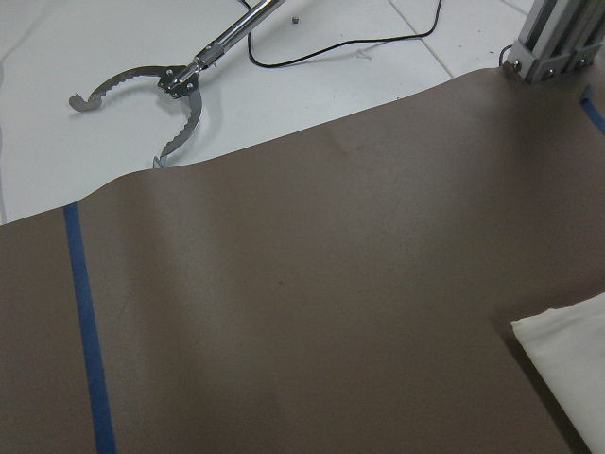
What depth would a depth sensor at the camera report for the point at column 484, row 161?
32.6 centimeters
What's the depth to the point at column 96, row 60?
55.3 centimeters
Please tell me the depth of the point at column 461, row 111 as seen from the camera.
35.1 centimeters
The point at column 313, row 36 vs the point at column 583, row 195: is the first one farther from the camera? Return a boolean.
true
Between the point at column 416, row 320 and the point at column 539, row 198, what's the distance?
13.1 centimeters
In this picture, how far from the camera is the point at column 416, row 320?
26.8 centimeters
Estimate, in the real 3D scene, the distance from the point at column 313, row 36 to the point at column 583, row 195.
38.7 centimeters
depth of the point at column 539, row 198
30.9 centimeters
